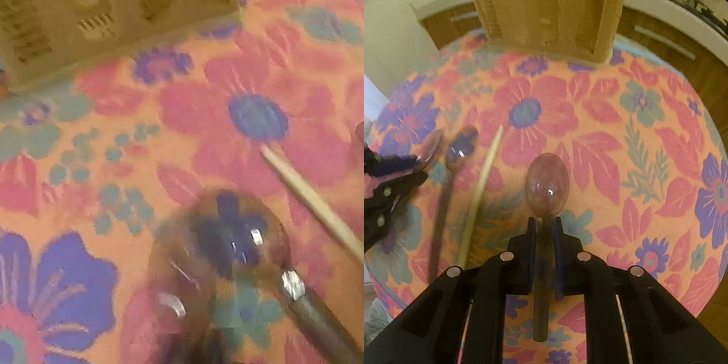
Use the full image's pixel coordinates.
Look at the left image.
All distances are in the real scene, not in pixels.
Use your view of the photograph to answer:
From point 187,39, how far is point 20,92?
0.402 ft

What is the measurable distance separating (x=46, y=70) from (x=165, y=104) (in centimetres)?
9.3

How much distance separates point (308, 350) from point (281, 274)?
0.03 metres

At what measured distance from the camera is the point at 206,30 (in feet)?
0.81

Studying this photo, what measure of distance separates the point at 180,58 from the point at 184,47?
15mm

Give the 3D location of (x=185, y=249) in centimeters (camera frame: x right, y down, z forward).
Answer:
(0.2, 2.8, 14.4)

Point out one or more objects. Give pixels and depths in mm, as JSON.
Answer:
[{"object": "metal spoon", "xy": [180, 278], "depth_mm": 135}]

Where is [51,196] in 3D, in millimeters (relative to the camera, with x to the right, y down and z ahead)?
(-66, 5, 171)

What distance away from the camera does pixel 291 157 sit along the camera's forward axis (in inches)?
6.73

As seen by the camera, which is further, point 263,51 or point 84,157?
point 263,51

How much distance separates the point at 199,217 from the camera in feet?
0.50

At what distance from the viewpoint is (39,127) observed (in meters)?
0.20

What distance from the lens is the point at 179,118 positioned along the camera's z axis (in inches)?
7.58

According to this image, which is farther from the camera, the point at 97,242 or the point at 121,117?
the point at 121,117

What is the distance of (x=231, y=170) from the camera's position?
0.17m

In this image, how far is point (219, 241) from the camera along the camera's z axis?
5.67 inches

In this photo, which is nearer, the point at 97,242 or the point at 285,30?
the point at 97,242

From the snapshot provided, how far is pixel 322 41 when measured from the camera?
0.767ft
